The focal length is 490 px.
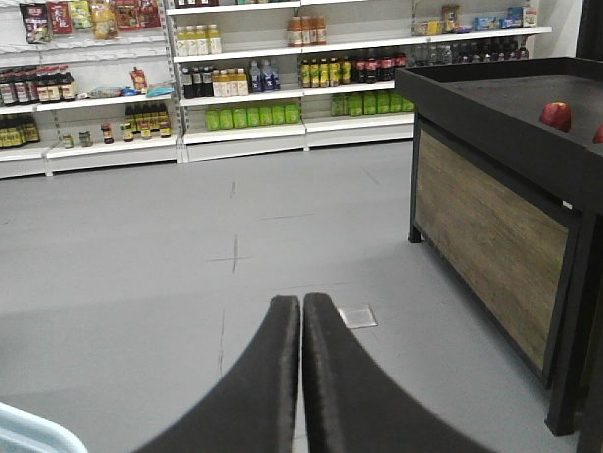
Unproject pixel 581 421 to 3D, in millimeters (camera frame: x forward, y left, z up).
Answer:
(1228, -682, -475)

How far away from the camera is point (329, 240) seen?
7.502ft

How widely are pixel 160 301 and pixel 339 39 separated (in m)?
2.62

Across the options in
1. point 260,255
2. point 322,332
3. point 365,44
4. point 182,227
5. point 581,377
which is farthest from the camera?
point 365,44

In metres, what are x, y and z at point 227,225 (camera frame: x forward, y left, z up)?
(2.520, 0.382, 0.008)

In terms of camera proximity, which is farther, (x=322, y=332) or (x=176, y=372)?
(x=176, y=372)

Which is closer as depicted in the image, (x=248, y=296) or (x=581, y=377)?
(x=581, y=377)

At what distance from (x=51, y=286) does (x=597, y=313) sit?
1958mm

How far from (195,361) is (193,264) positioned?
0.64 meters

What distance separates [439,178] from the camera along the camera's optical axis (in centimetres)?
178.9

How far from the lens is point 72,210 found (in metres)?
2.84

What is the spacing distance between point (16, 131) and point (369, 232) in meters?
2.76

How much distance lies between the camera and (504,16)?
376.0 cm

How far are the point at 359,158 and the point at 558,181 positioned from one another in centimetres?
243.2

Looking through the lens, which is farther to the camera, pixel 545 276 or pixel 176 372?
pixel 176 372

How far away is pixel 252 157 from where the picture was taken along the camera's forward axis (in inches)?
140.50

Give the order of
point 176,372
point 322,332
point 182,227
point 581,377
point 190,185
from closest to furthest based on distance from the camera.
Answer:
point 322,332 < point 581,377 < point 176,372 < point 182,227 < point 190,185

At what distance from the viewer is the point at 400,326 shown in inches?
66.05

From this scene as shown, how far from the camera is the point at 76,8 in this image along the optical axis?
11.118ft

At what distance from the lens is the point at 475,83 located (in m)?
1.89

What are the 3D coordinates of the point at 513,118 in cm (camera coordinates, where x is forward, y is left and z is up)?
(109.2, -47.0, 24.0)

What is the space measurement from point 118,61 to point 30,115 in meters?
0.78

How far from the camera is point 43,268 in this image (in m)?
2.21
